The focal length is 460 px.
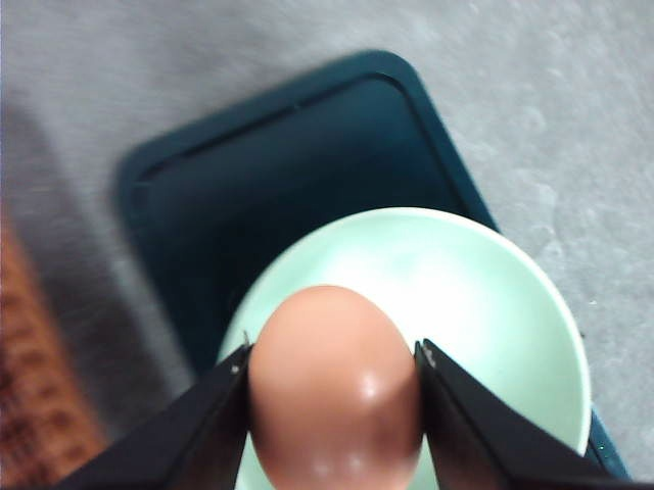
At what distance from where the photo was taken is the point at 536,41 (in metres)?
0.26

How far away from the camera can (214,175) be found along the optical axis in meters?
0.23

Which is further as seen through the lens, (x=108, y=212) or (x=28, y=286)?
(x=108, y=212)

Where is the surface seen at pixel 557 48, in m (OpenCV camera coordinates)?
(0.123, -0.111, 0.265)

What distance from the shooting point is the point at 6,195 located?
22.3 centimetres

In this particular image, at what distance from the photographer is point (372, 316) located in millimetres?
114

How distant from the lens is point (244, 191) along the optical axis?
0.23 meters

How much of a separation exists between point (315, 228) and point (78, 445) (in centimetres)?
13.2

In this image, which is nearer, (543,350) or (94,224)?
(543,350)

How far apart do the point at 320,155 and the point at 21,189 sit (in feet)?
0.47

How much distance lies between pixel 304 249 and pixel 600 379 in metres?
0.18

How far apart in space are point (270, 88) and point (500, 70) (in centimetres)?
12.7

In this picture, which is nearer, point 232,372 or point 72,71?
point 232,372

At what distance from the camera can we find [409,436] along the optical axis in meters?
0.11

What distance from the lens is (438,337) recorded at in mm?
219

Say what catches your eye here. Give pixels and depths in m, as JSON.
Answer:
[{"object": "egg", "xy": [335, 383], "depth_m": 0.102}, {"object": "bowl", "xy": [491, 315], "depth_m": 0.205}]

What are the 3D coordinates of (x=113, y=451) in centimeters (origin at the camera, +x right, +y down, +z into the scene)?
(-3.8, 3.5, 7.8)

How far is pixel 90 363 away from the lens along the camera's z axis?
0.21 m
